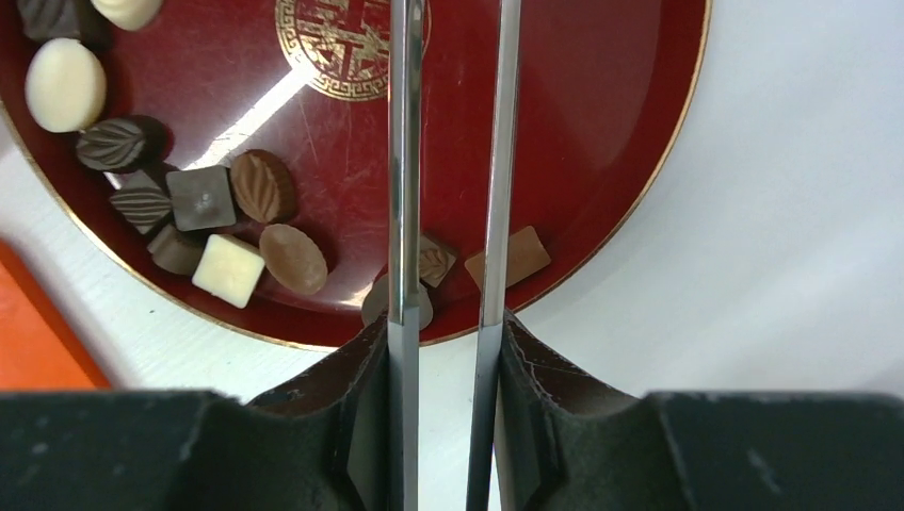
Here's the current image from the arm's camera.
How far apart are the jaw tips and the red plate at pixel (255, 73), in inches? 5.8
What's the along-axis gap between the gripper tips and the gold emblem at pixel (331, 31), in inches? 5.1
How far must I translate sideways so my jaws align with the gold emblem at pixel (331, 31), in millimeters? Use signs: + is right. -52
